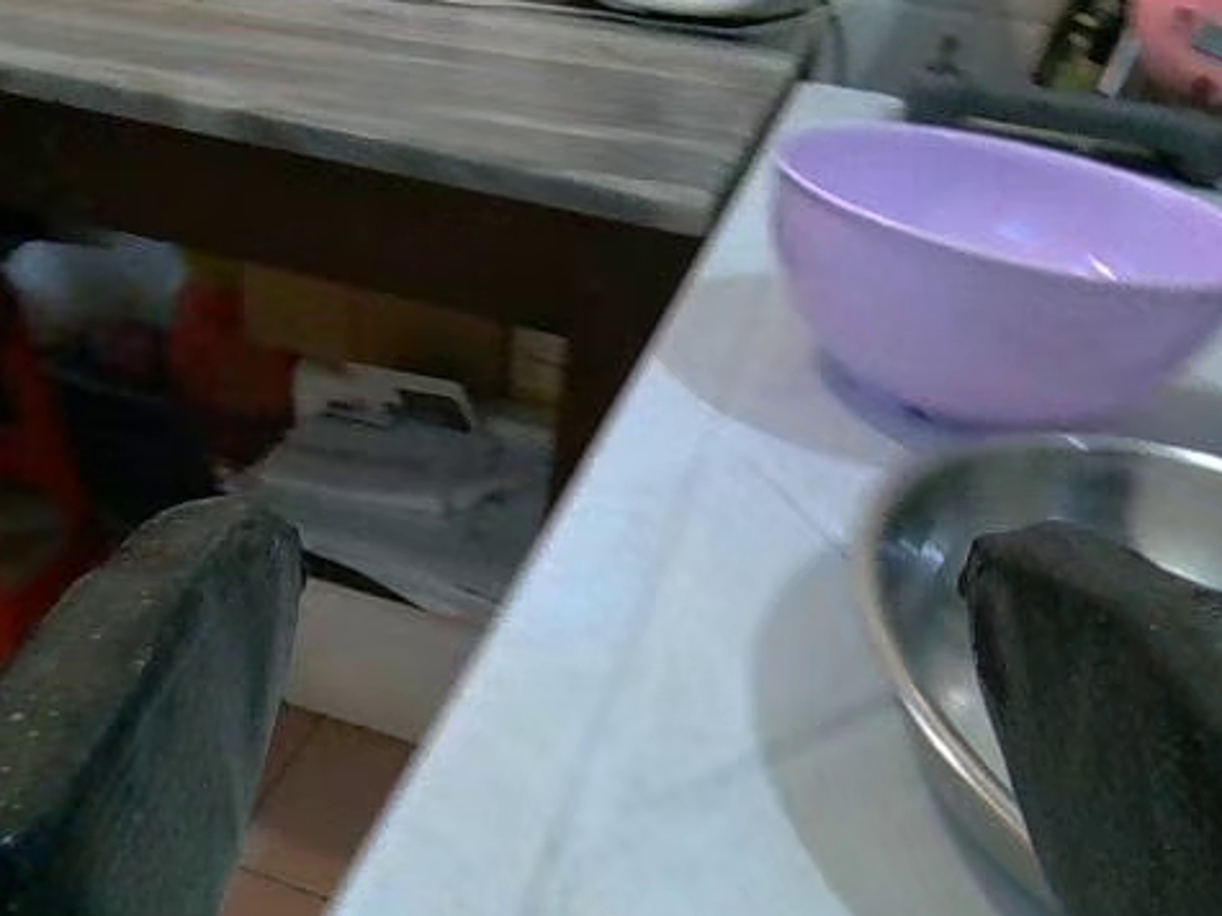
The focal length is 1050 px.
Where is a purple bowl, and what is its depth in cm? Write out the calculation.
Position in the image: (994, 281)
Endpoints: (778, 239), (1215, 327)
Apparent span = √((1215 − 778)² + (327 − 239)²) = 446 px
True span ≈ 11.8 cm
Depth = focal length × true span ÷ apparent span = 1050 × 11.8 ÷ 446 = 27.8 cm
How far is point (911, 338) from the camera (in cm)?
28.5
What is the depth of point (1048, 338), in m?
0.265
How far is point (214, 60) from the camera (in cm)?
58.7
